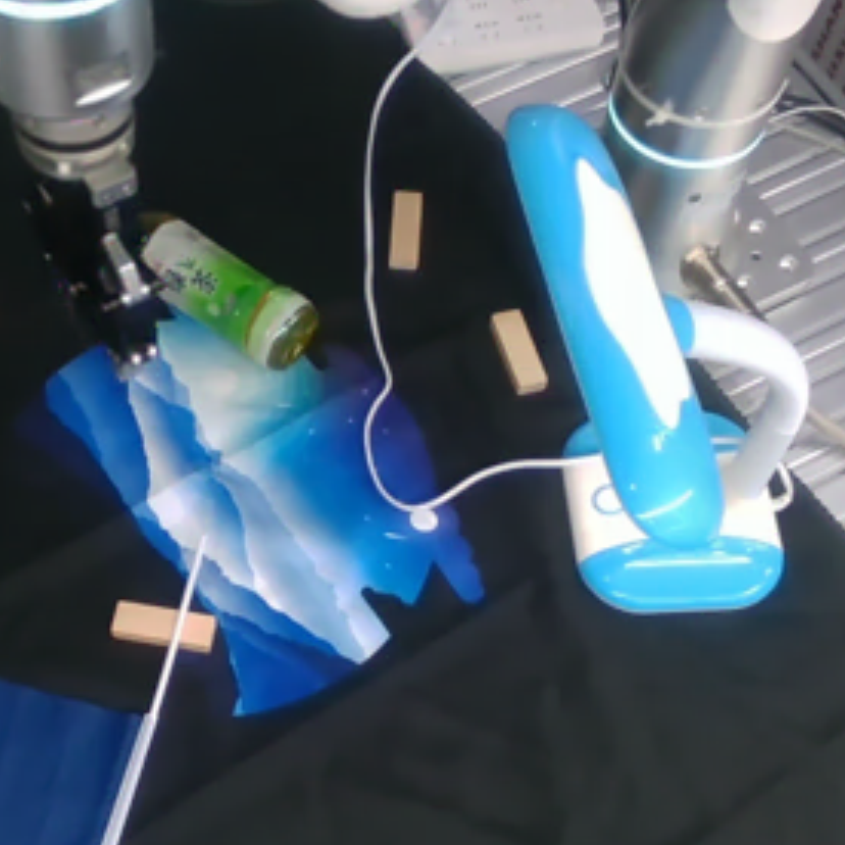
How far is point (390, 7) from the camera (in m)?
0.678
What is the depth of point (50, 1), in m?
0.688
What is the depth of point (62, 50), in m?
0.715
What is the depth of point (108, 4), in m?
0.709
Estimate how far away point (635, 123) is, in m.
1.079
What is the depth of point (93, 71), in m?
0.733
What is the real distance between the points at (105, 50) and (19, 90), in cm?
5.2
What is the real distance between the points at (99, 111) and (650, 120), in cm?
48.4
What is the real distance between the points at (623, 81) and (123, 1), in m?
0.491
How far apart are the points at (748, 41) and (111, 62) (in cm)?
47.5
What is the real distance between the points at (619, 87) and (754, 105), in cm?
10.4
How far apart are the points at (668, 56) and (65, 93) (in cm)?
47.9
